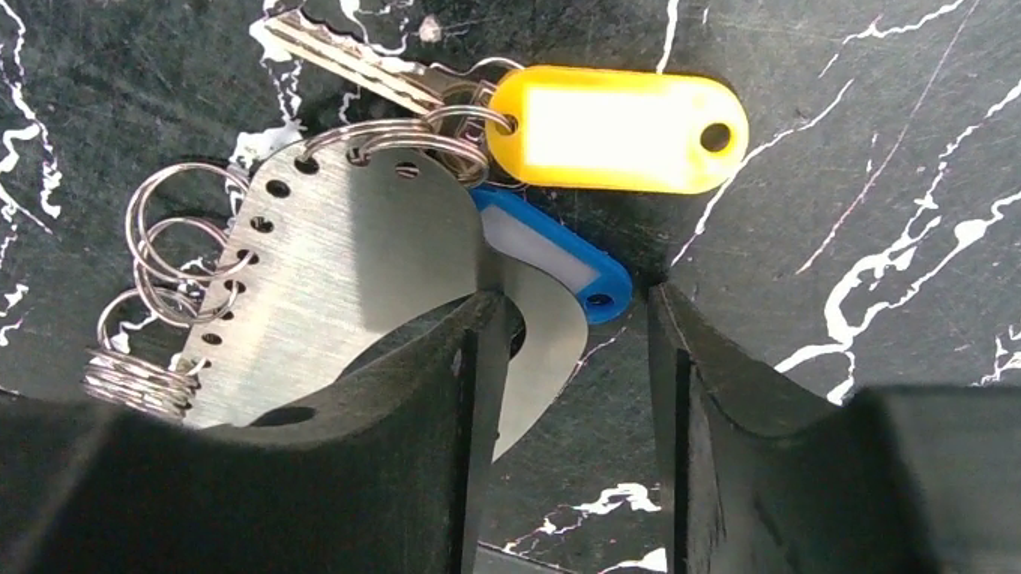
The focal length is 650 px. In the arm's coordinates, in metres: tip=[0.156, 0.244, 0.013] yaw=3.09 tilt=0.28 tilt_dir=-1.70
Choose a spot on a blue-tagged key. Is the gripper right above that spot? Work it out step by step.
Blue-tagged key: at (526, 235)
Where the gripper would land: (574, 297)
Gap right in the picture ≈ -0.010 m
Gap up in the picture ≈ 0.020 m
Picture right, in the arm's axes = (cos(yaw), sin(yaw)) = (cos(3.09), sin(3.09)) = (-0.999, 0.052)
Picture up, in the arm's axes = (-sin(yaw), cos(yaw)) = (-0.052, -0.999)
Move = gap right * picture right + gap up * picture up = -0.010 * (-0.999, 0.052) + 0.020 * (-0.052, -0.999) = (0.009, -0.021) m
Target = tip + move = (0.156, 0.244) + (0.009, -0.021) = (0.165, 0.223) m
Distance to move = sqrt(0.009^2 + (-0.021)^2) = 0.023 m
Lined up (within 0.02 m)? 0.023 >= 0.02, so no
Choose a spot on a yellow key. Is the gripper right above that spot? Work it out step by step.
Yellow key: at (619, 129)
Where the gripper would land: (574, 297)
Gap right in the picture ≈ 0.009 m
Gap up in the picture ≈ 0.046 m
Picture right, in the arm's axes = (cos(yaw), sin(yaw)) = (cos(3.09), sin(3.09)) = (-0.999, 0.052)
Picture up, in the arm's axes = (-sin(yaw), cos(yaw)) = (-0.052, -0.999)
Move = gap right * picture right + gap up * picture up = 0.009 * (-0.999, 0.052) + 0.046 * (-0.052, -0.999) = (-0.011, -0.045) m
Target = tip + move = (0.156, 0.244) + (-0.011, -0.045) = (0.145, 0.199) m
Distance to move = sqrt((-0.011)^2 + (-0.045)^2) = 0.046 m
Lined up (within 0.02 m)? 0.046 >= 0.02, so no
